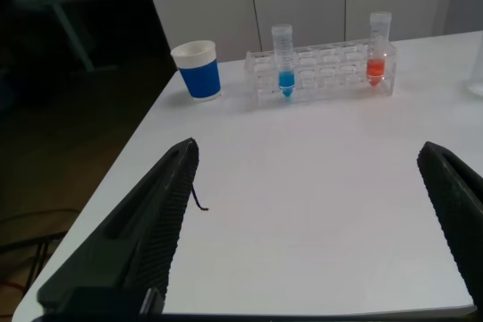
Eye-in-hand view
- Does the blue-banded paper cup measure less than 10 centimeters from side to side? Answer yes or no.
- Yes
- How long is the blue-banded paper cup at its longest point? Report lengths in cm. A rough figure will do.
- It measures roughly 11 centimeters.
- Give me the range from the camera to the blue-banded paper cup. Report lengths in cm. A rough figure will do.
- Around 51 centimeters.
